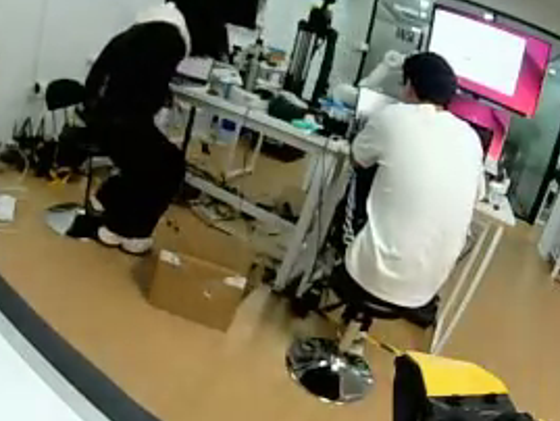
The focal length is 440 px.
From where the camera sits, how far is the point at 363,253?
135.0cm

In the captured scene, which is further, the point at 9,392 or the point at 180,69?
the point at 180,69

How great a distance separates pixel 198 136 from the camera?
3.769 meters

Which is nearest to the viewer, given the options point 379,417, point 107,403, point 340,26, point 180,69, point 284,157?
point 107,403

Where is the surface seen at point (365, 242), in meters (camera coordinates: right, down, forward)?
(0.268, 0.100, 1.348)

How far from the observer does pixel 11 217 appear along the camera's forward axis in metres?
1.816

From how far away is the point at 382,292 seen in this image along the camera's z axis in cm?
135.0

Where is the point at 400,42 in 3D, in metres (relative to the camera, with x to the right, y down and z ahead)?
(1.681, -2.073, 5.307)

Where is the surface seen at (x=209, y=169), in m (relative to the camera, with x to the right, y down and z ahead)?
(-0.523, -0.300, 3.217)

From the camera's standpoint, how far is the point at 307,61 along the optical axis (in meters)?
3.965

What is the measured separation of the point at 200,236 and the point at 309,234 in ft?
1.636

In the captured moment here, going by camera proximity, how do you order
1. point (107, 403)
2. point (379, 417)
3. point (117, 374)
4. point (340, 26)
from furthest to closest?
point (340, 26) → point (379, 417) → point (117, 374) → point (107, 403)

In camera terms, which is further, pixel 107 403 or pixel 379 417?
pixel 379 417

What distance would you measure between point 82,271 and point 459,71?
1.924 m

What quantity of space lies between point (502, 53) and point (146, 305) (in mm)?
1907

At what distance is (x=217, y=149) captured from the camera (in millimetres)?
3704

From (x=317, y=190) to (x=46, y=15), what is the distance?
212.5 centimetres

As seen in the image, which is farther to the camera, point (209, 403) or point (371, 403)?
point (371, 403)

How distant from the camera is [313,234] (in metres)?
2.022

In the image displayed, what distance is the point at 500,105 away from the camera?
1804 millimetres

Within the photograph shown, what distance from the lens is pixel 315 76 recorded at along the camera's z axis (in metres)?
4.534

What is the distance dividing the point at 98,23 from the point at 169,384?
264.8 centimetres

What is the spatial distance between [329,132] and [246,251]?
63.0 cm
